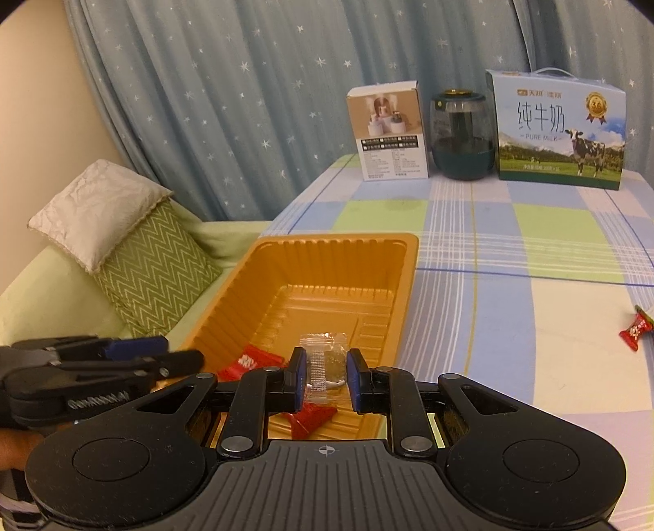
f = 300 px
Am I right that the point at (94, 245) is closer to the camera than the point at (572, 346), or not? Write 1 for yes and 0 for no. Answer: 0
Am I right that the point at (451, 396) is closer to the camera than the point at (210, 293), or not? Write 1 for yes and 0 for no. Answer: 1
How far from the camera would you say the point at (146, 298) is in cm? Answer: The point at (146, 298) sits about 91.6 cm away.
